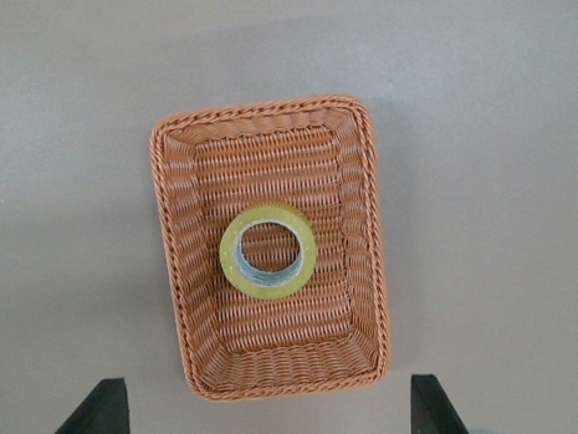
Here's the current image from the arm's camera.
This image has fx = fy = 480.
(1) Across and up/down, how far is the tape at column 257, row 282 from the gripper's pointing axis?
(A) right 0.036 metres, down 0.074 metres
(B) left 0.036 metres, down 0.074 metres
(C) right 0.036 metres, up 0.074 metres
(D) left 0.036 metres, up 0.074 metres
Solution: (B)
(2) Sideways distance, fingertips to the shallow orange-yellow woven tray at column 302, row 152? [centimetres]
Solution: right 1.7 centimetres
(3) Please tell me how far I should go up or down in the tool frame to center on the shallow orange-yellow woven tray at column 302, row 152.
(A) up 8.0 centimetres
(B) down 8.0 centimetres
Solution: (A)
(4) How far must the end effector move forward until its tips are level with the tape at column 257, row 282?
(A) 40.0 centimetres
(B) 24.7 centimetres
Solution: (A)
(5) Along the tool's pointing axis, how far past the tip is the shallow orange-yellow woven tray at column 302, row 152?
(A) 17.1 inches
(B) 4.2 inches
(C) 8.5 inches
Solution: (A)
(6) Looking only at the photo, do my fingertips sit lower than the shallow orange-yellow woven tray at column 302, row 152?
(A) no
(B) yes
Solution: (B)
